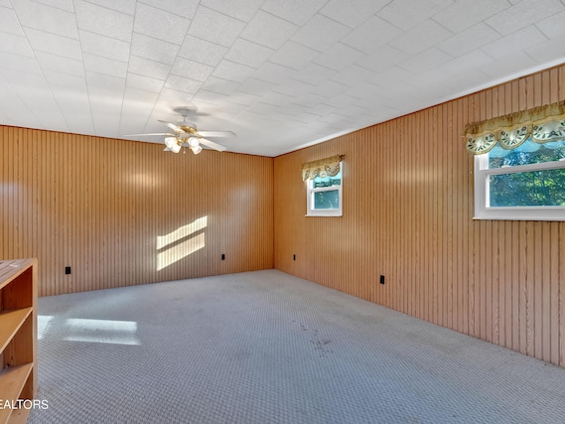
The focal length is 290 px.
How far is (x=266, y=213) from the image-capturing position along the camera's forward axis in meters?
6.05

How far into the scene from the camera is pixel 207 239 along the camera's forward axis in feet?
17.5

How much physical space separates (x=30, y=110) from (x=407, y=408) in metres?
4.67

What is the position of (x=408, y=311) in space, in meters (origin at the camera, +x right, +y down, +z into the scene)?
(1.53, 1.20, 3.49)

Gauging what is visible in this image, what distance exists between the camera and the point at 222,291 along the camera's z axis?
437cm

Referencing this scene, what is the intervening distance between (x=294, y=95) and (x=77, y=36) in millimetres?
1812

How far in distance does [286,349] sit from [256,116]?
2.62 m

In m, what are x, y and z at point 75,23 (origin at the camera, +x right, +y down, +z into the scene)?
(-1.28, -1.17, 1.74)

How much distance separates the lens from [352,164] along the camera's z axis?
428 centimetres

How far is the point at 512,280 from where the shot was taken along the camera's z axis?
2.61 metres

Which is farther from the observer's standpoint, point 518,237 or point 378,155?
point 378,155

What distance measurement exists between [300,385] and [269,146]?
395 centimetres

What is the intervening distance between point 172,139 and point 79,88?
919 millimetres

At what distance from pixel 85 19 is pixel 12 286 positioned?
180 cm

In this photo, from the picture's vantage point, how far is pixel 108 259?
14.8 ft

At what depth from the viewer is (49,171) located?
4108mm

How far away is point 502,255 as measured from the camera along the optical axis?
267 cm

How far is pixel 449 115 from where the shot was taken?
3057mm

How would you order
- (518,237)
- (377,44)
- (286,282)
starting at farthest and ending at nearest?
(286,282)
(518,237)
(377,44)

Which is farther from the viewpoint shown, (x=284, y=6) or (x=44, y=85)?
(x=44, y=85)

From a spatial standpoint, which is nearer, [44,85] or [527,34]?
[527,34]

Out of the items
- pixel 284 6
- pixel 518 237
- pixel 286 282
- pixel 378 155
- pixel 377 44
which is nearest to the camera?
pixel 284 6

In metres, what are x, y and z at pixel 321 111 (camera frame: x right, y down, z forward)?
(0.46, -1.19, 3.38)
